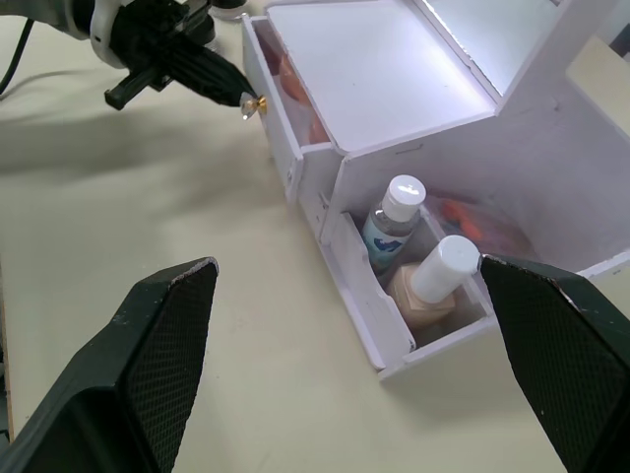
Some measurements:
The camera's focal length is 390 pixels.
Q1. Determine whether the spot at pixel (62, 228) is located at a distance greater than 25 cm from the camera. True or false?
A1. True.

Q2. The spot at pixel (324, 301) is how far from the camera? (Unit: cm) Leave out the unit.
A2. 31.0

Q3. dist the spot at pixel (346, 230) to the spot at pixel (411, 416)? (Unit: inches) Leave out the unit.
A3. 5.5

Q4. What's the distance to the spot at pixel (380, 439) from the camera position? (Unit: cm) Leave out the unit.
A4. 26.6

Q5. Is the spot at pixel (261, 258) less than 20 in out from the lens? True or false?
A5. True.

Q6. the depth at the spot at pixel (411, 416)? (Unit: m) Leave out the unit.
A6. 0.275

